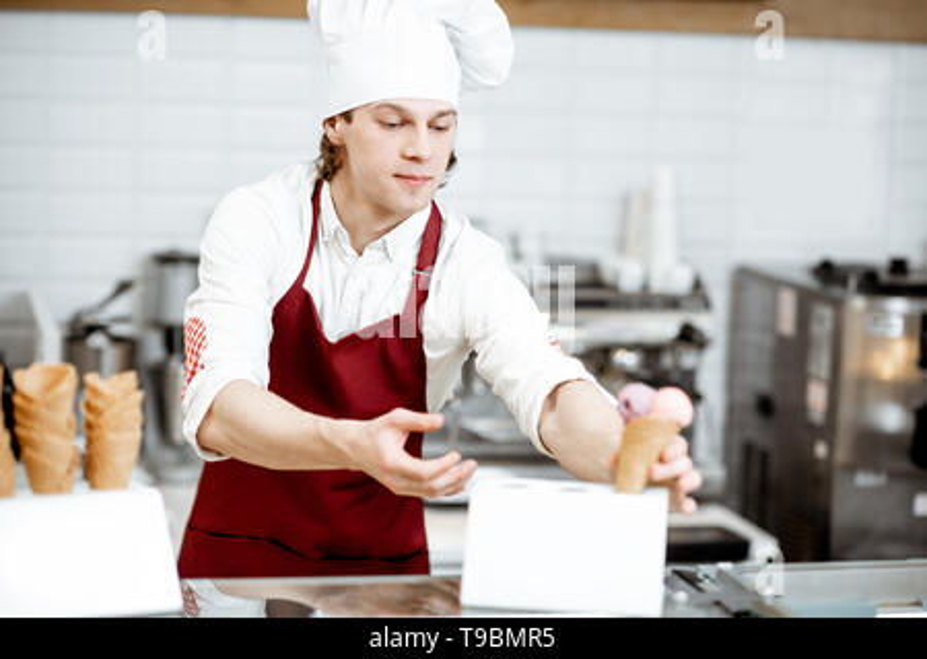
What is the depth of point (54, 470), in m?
2.919
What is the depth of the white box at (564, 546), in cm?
275.4
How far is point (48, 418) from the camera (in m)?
2.928
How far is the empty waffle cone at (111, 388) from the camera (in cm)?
307.0
